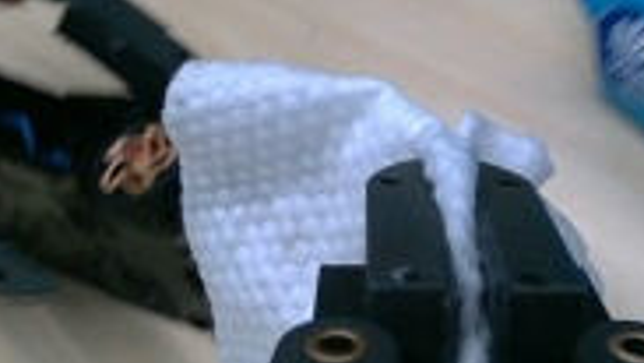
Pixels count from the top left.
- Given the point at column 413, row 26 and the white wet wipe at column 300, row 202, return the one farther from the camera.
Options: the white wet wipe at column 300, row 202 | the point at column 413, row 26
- the point at column 413, row 26
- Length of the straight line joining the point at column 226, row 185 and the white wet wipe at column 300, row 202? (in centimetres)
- 1.4 centimetres.
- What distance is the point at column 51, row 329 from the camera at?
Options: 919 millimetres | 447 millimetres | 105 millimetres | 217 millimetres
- 217 millimetres
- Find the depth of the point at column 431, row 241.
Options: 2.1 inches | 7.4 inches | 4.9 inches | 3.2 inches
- 3.2 inches
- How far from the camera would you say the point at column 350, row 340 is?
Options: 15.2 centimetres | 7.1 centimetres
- 7.1 centimetres
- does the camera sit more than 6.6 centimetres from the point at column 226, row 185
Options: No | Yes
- Yes
